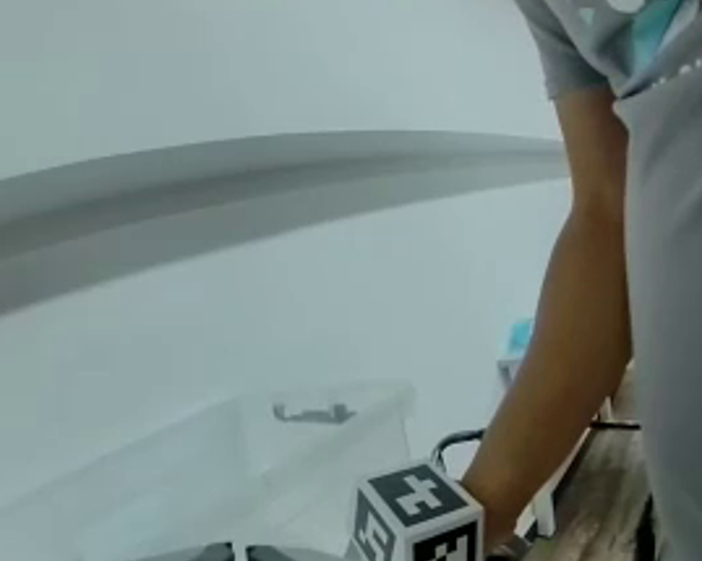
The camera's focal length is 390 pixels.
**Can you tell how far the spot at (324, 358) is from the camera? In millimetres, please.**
About 878 millimetres.

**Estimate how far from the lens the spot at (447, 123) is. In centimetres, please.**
About 121.9 centimetres.

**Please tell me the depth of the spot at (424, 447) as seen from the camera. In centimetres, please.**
About 102.7 centimetres.

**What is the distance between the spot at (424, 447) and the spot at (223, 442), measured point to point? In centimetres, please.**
About 58.2 centimetres.

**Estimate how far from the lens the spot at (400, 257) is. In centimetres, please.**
About 113.0 centimetres.

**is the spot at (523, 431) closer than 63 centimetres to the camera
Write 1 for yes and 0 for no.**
1

